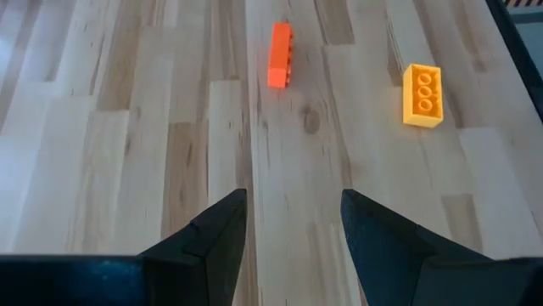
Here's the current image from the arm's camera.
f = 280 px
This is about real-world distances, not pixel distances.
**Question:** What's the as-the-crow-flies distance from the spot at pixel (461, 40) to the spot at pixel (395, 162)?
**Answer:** Close to 19.3 cm.

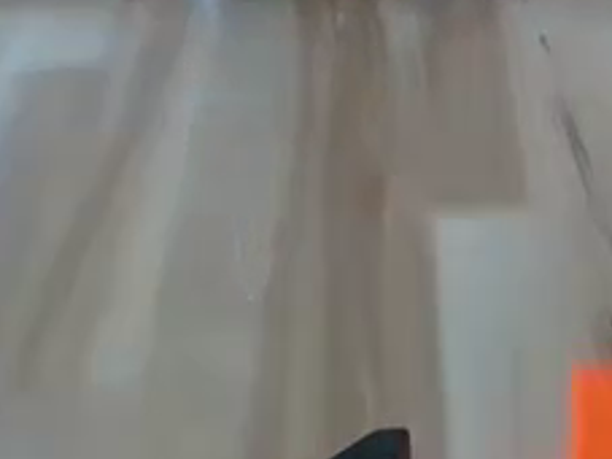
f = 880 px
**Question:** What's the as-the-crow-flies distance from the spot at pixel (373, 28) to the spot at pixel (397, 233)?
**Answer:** Close to 13.0 cm.

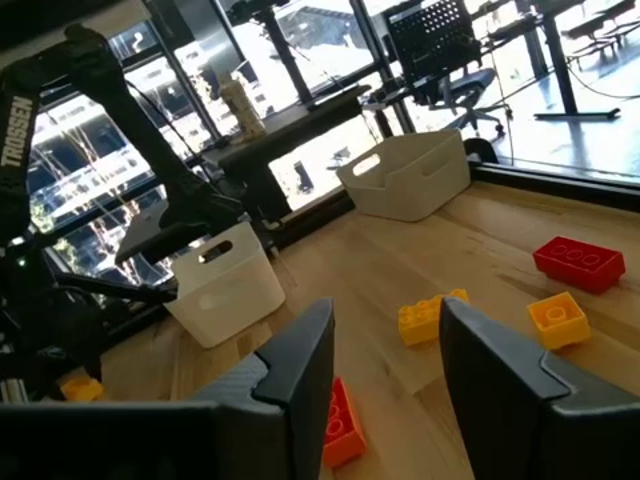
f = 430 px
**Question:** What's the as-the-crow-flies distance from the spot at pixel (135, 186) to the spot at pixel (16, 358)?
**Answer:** Close to 301.5 cm.

